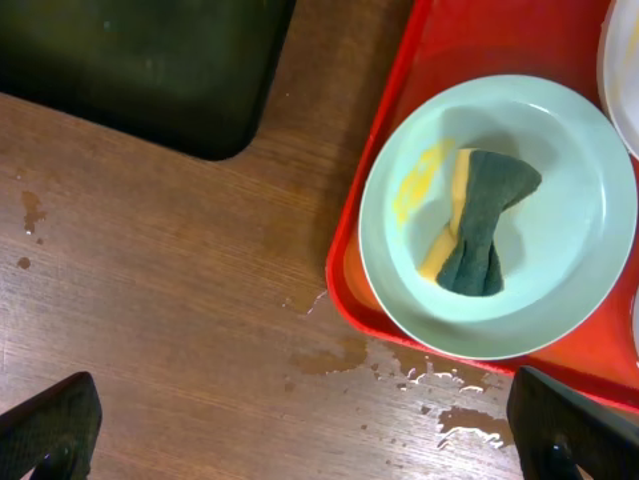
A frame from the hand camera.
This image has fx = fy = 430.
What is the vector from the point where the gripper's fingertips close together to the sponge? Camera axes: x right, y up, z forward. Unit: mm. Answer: (116, 71, 169)
